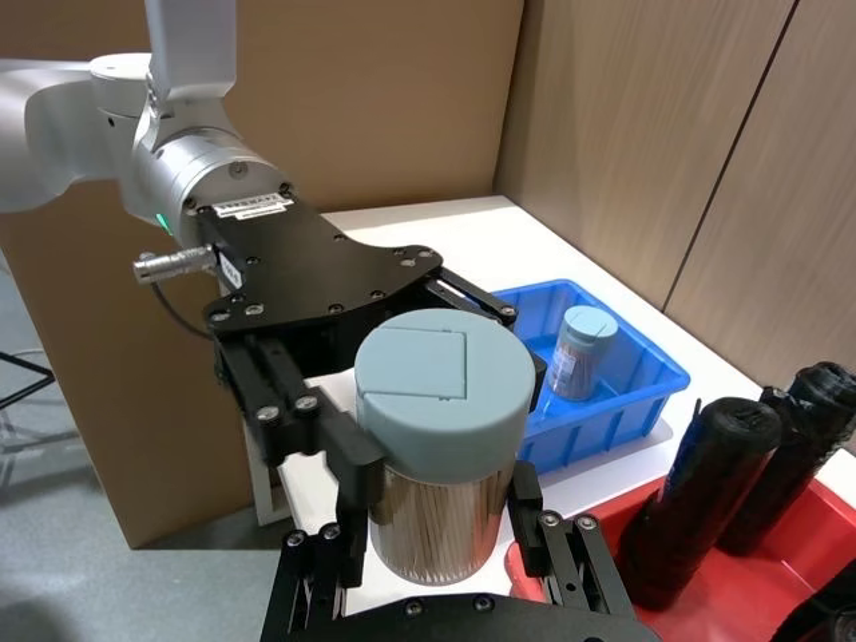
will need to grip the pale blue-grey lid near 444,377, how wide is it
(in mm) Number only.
42

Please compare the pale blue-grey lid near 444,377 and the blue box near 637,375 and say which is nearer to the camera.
pale blue-grey lid

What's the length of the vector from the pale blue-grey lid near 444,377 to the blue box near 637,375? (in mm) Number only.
417

